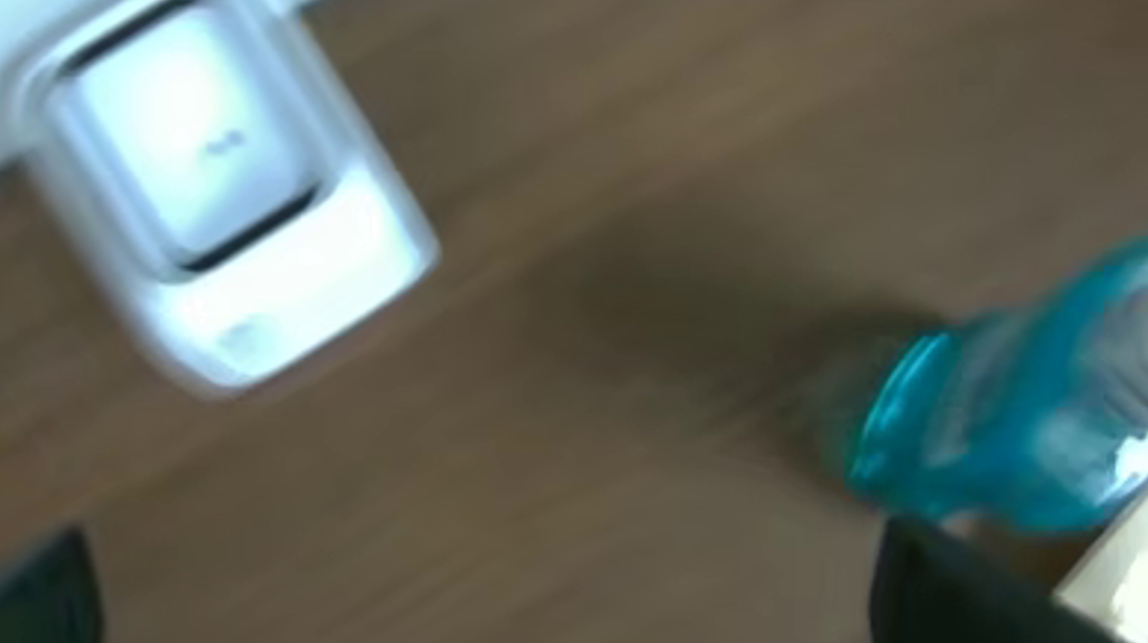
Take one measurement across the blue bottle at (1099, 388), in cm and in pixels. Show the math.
Actual size: about 4.7 cm
Endpoints: (1057, 292), (1143, 486)
Size in pixels = sqrt((1143 - 1057)^2 + (486 - 292)^2) = 212 px
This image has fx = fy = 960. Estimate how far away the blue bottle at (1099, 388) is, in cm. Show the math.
Depth = focal length * actual size / size in pixels = 960 * 4.7 / 212 = 21.3 cm
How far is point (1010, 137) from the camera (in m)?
0.37
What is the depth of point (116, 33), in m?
0.32
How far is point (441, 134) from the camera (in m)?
0.40
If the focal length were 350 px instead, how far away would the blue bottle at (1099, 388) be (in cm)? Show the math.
Depth = focal length * actual size / size in pixels = 350 * 4.7 / 212 = 7.8 cm
